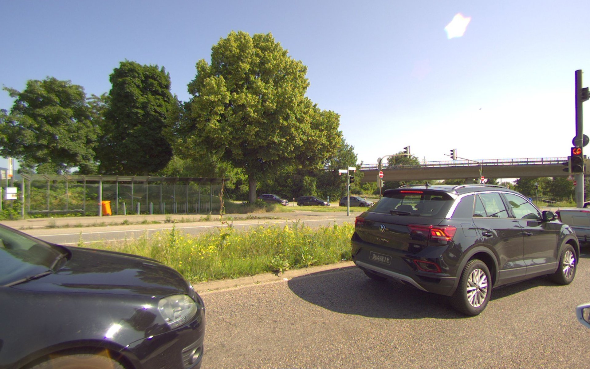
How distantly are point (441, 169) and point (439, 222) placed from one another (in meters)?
63.2

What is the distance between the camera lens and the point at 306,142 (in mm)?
22700

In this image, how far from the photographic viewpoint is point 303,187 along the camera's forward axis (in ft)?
174

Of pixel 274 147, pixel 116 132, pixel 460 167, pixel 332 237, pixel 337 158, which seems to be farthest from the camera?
pixel 460 167

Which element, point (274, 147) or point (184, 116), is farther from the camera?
point (184, 116)

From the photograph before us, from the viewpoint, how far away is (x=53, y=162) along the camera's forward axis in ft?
75.0

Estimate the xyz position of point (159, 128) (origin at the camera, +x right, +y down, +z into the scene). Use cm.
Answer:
(-1240, -498, 2722)

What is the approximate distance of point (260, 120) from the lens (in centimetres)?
2175

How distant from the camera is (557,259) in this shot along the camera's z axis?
4857 millimetres

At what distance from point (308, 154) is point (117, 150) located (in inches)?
664

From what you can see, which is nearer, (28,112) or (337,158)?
(28,112)

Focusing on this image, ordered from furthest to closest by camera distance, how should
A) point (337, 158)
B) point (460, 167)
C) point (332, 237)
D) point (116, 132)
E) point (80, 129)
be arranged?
point (460, 167) > point (337, 158) > point (116, 132) > point (80, 129) > point (332, 237)

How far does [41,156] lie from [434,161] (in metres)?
58.4

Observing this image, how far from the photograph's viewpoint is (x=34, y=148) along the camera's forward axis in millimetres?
22478

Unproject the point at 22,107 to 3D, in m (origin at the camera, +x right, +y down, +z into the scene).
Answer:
(-20.85, -5.80, 22.96)

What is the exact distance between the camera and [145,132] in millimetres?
26516

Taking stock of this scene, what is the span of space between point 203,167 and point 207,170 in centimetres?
304

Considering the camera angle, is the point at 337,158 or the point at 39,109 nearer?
the point at 39,109

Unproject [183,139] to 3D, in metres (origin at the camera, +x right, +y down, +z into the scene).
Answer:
(-8.83, -3.55, 23.46)

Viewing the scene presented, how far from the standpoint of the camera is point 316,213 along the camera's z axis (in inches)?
840

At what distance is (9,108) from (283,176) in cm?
3777

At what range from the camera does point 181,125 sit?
24.9 meters

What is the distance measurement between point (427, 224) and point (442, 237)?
21 cm
